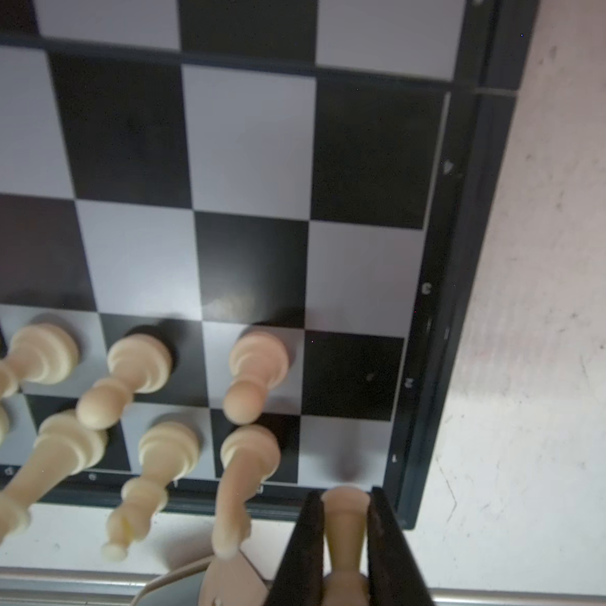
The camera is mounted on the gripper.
The sideways correction needed to align the end effector with the board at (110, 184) is 5.2 cm to the left.
The up/down offset of the small cream-white plastic chessman at (169, 443) from the tool axis, in the gripper's frame, is 0.9 cm up.
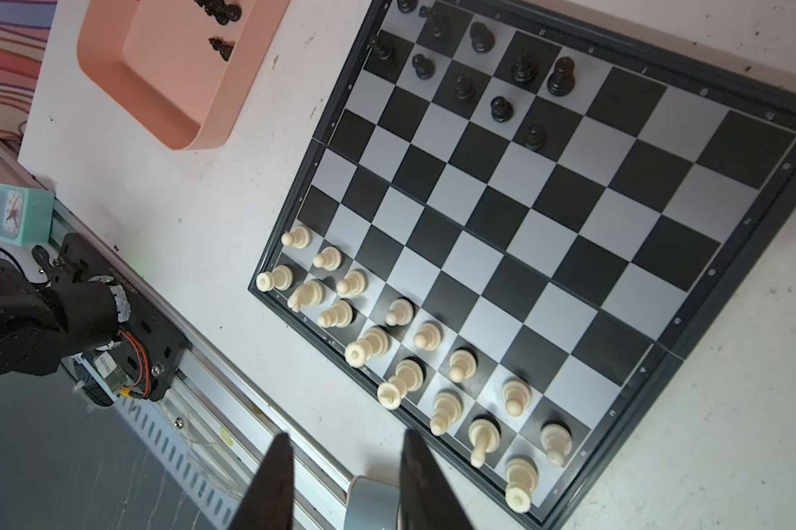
The sideways correction needed to align the end effector with the pink plastic tray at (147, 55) is 18.8 cm to the left.
The up/down offset of the pink plastic tray from the tool axis, in the gripper's frame, is 3.7 cm up.
